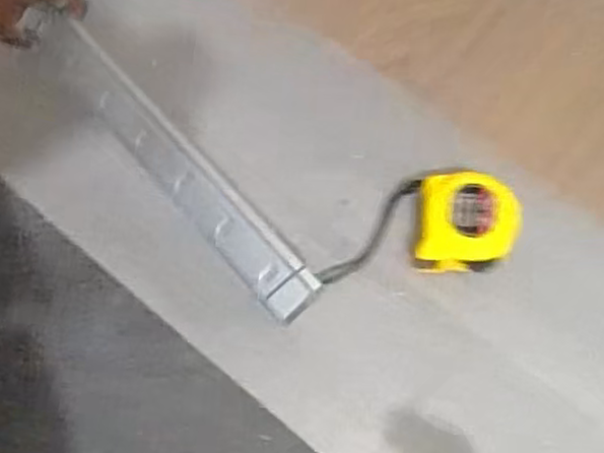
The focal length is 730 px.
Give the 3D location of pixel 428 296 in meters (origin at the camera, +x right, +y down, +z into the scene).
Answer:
(0.104, 0.057, 0.596)

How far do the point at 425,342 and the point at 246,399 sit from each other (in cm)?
15.0

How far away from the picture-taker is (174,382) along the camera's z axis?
58.6 cm

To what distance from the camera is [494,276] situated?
1.975ft

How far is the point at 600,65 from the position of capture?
676 mm

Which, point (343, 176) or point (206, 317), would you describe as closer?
point (206, 317)

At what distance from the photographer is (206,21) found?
0.75 meters

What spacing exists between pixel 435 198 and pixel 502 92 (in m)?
0.16

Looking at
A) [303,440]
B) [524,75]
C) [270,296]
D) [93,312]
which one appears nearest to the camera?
[270,296]

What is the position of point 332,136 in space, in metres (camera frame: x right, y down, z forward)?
(0.029, -0.084, 0.682)

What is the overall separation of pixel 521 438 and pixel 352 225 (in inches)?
8.55

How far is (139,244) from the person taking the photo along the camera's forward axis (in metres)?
0.63

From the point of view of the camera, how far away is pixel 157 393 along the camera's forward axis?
23.03 inches

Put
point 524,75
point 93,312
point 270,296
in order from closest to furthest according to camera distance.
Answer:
point 270,296, point 93,312, point 524,75

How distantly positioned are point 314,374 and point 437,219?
15.7 cm

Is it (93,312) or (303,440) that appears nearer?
(303,440)

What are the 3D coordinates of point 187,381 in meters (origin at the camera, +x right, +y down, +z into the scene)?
(-0.092, 0.124, 0.584)

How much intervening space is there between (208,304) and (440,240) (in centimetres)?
19.6

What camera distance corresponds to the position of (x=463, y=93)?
2.268ft

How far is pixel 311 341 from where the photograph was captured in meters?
0.58

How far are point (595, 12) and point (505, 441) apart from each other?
1.378 ft

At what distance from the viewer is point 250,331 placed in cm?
58.9

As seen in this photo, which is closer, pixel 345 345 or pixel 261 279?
pixel 261 279
